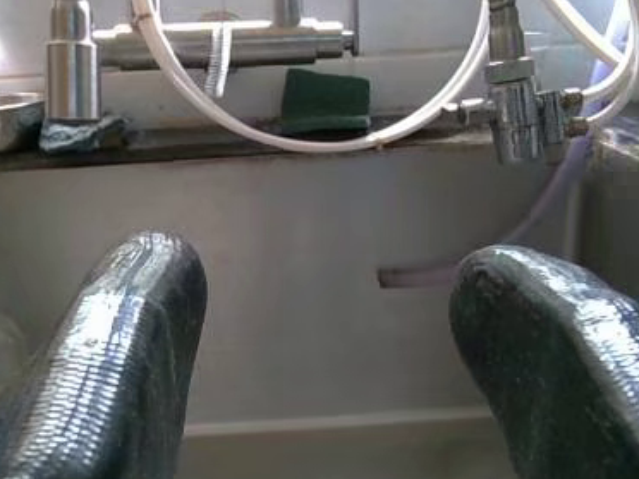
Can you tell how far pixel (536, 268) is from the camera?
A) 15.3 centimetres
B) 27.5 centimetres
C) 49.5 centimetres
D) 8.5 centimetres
D
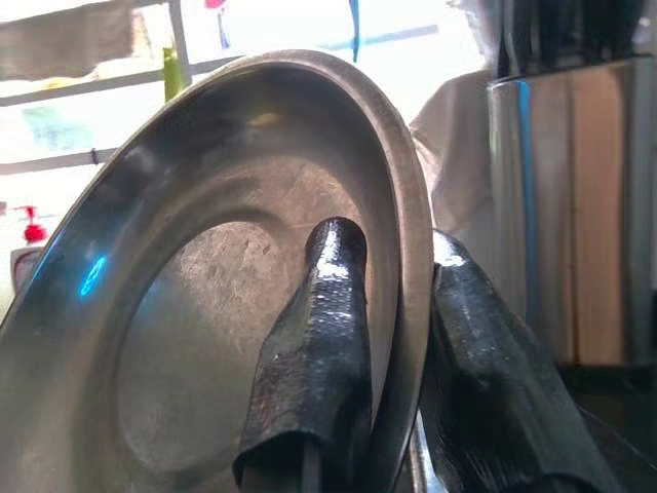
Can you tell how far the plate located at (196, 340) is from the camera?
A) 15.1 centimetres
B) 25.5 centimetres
A
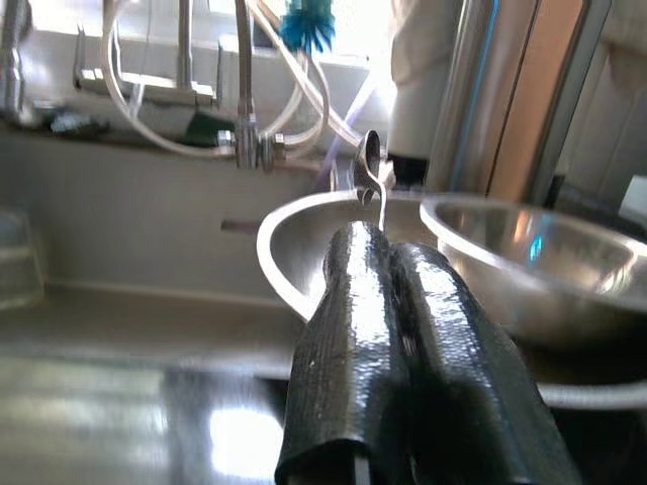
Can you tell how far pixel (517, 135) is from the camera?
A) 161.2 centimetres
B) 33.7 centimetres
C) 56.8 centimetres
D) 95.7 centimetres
B
